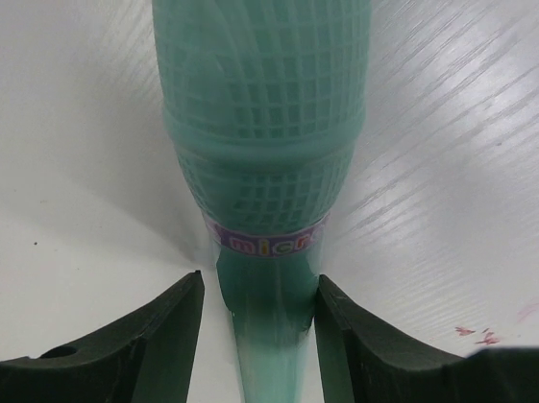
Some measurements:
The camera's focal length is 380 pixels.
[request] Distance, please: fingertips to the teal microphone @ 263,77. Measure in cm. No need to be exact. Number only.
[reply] 10
